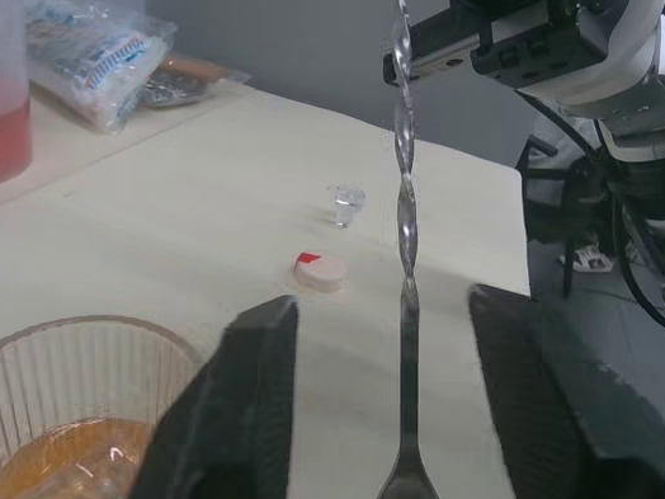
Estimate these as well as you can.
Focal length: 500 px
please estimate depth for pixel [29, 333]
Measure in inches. It's about 6.1in away.
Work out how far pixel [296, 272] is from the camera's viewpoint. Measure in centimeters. Its depth is about 36.5cm.
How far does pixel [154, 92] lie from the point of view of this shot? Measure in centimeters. 55.2cm from the camera.
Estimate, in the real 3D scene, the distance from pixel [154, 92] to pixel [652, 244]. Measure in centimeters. Best guess: 49.5cm.
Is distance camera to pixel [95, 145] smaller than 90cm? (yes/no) yes
